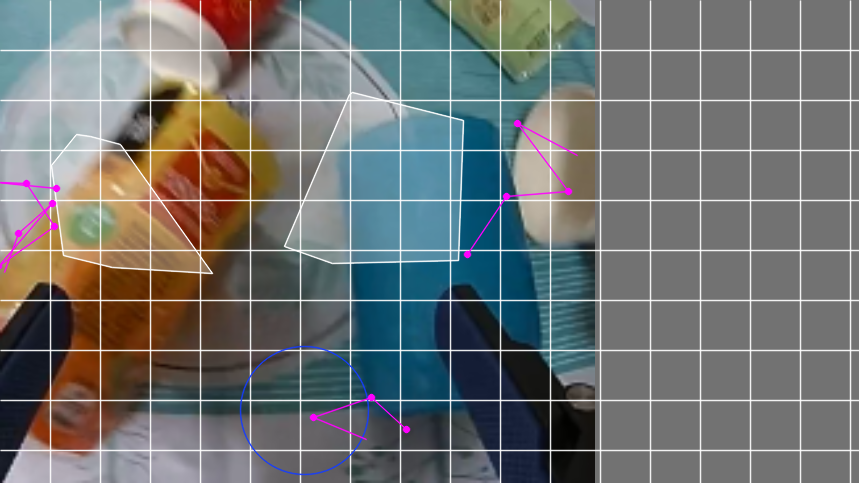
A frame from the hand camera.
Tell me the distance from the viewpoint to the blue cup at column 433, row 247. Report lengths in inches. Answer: approximately 6.3 in
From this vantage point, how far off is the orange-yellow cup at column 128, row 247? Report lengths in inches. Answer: approximately 5.6 in
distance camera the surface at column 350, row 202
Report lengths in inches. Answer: approximately 7.2 in
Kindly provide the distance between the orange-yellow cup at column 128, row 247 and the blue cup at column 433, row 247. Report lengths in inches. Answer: approximately 3.7 in
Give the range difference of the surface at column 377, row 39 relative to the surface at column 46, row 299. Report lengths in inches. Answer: approximately 6.3 in
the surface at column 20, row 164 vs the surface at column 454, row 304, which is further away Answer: the surface at column 20, row 164
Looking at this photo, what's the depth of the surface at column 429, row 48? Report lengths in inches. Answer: approximately 10.5 in
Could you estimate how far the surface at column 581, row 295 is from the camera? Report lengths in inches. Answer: approximately 8.8 in
